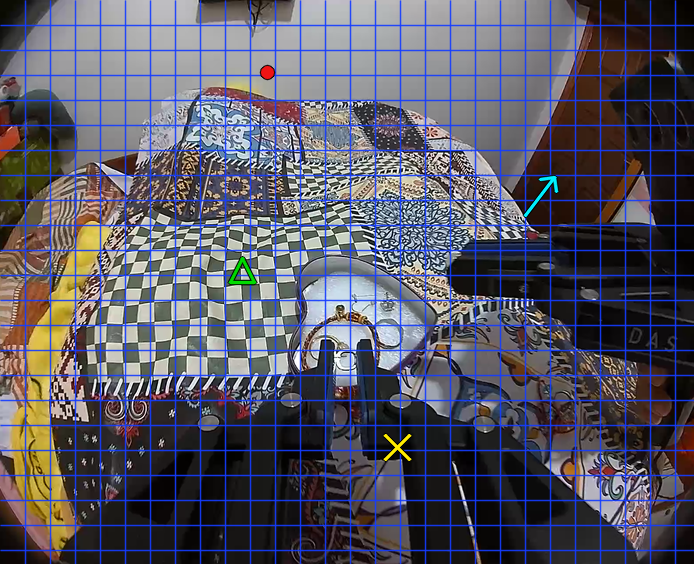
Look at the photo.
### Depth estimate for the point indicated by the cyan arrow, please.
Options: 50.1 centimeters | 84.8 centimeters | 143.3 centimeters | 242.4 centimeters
143.3 centimeters

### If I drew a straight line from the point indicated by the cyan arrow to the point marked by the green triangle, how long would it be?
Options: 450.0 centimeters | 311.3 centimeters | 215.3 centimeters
215.3 centimeters

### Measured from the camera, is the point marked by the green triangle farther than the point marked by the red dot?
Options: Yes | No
No

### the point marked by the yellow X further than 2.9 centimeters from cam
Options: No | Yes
Yes

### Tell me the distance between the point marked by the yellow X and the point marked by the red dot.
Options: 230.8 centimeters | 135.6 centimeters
135.6 centimeters

